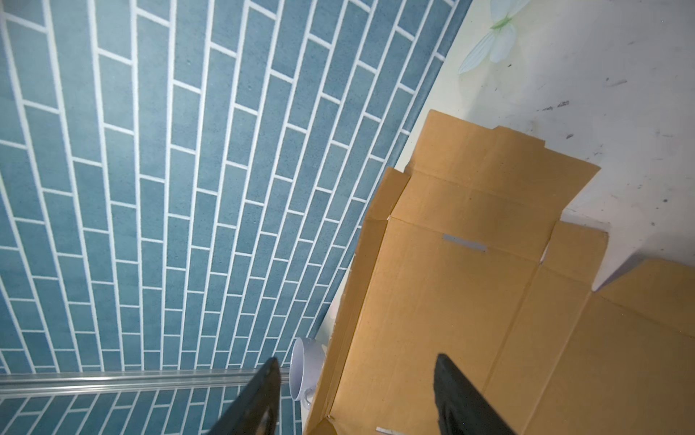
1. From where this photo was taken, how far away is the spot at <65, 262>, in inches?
18.0
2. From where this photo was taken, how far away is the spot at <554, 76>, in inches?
9.5
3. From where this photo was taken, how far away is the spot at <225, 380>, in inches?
28.8
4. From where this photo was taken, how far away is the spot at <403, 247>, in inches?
7.7
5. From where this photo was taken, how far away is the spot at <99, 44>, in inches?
12.6
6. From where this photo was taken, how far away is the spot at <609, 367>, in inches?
6.7
